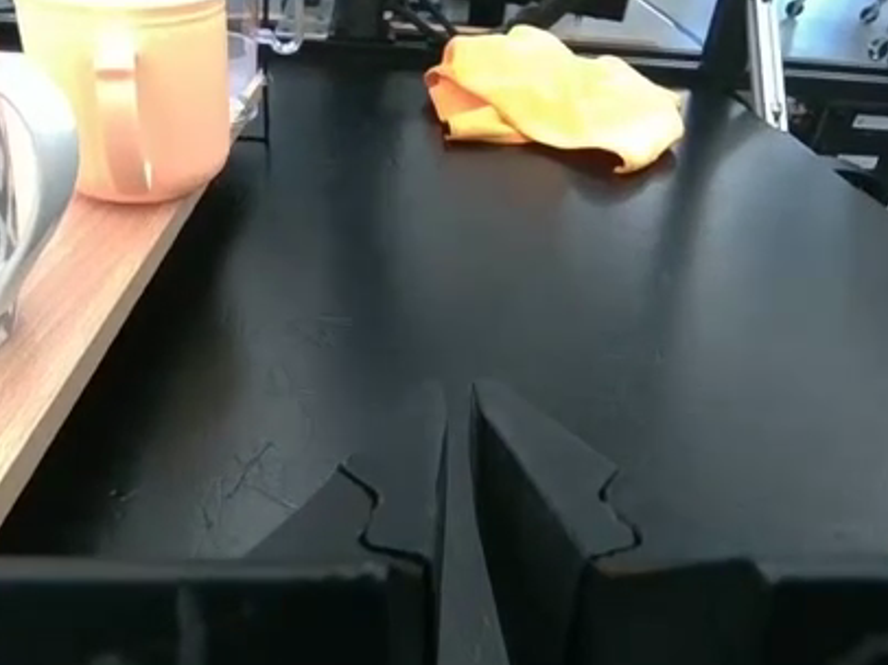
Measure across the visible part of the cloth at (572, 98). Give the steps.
True size ~ 20.6 cm
Edges: (428, 71), (682, 120)
Size in the image = sqrt((682 - 428)**2 + (120 - 71)**2) = 259 px
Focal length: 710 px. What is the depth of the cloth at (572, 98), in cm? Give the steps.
Distance = focal length * true size / size in the image = 710 * 20.6 / 259 = 56.5 cm
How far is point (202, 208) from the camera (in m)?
0.420
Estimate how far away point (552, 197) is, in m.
0.470
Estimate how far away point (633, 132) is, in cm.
53.8
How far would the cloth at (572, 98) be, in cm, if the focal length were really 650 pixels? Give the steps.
Distance = focal length * true size / size in the image = 650 * 20.6 / 259 = 51.7 cm
